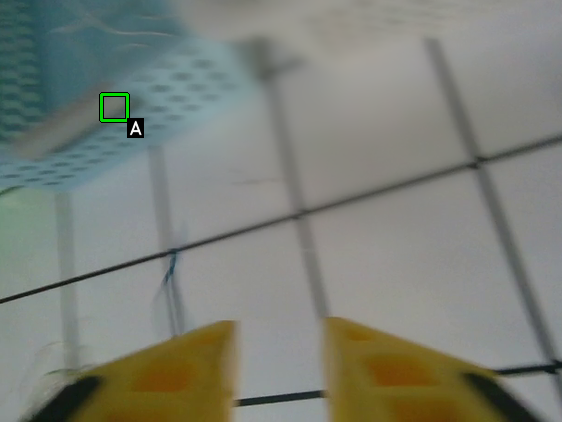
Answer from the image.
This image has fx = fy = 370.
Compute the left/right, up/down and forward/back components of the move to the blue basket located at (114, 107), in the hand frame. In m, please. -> 0.087 m to the left, 0.031 m up, 0.130 m forward
